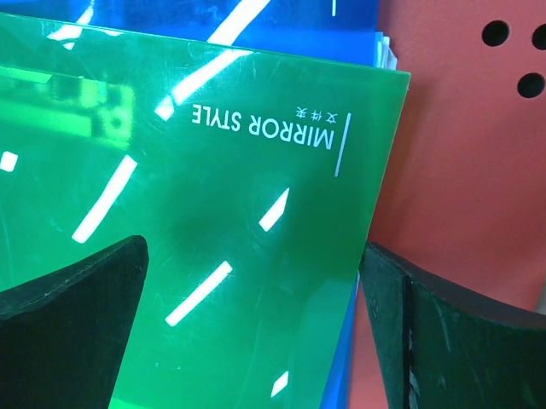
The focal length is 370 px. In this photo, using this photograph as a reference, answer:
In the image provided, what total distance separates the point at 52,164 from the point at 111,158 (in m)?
0.03

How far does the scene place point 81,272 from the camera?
102 mm

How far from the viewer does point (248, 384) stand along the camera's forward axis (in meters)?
0.18

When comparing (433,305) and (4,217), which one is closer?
(433,305)

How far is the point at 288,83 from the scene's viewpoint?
0.13 meters

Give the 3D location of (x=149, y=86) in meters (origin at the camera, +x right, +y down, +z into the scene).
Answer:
(-0.047, -0.045, 0.139)

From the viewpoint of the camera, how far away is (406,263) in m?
0.11

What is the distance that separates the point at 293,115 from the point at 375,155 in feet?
0.11

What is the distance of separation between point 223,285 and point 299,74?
0.09 meters

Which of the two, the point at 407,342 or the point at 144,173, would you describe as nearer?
the point at 407,342

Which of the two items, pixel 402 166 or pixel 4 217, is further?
pixel 4 217

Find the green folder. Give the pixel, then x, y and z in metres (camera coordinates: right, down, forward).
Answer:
(164, 170), at (-0.045, -0.014, 0.150)

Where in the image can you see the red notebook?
(471,170)

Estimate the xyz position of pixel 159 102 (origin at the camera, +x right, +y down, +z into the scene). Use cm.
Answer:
(-4.4, -3.9, 14.0)

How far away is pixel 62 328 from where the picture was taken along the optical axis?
0.09m

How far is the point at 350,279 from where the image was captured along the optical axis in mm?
150

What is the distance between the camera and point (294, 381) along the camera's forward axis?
0.17 metres

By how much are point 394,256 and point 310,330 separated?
0.06 m

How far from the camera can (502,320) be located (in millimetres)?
67
